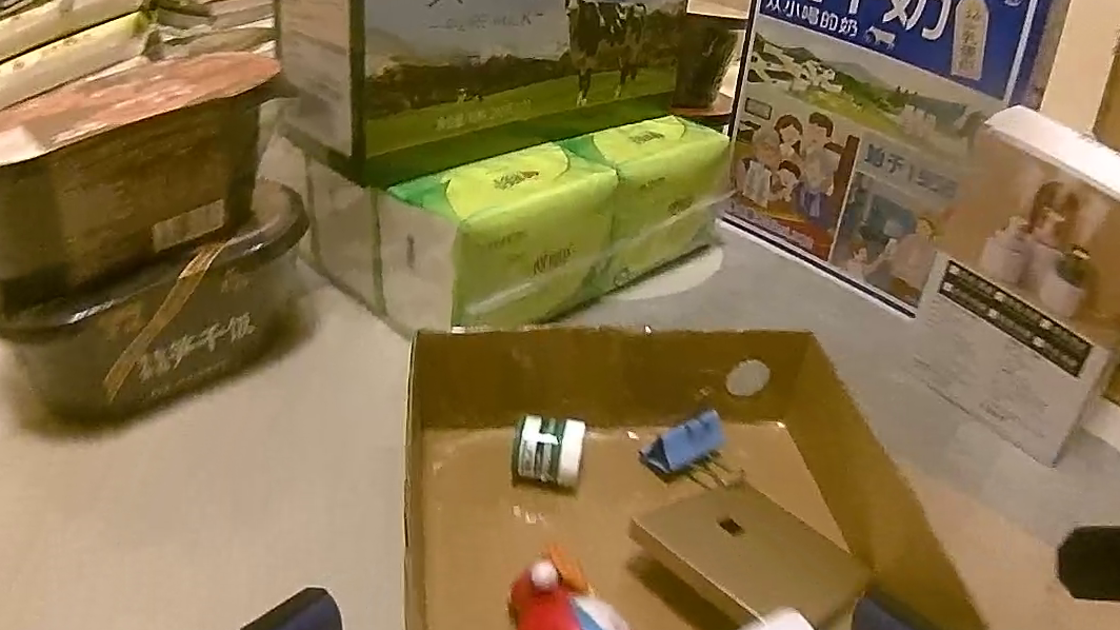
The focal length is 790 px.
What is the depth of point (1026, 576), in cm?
36.9
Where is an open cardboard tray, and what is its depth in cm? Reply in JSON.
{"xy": [619, 358], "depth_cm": 39.7}
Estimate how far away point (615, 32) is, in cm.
48.6
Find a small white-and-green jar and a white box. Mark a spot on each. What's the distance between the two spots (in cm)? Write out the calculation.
Small white-and-green jar: pixel (548, 450), depth ≈ 36.7 cm
White box: pixel (1050, 267), depth ≈ 39.8 cm
Offset in the image plane ≈ 30.4 cm
Depth offset = 39.8 − 36.7 = 3.1 cm
Total distance = √(offset in the image plane² + depth offset²) = √(30.4² + 3.1²) = 30.6 cm
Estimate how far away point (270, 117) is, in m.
0.376
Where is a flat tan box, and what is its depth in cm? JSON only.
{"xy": [747, 564], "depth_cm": 32.5}
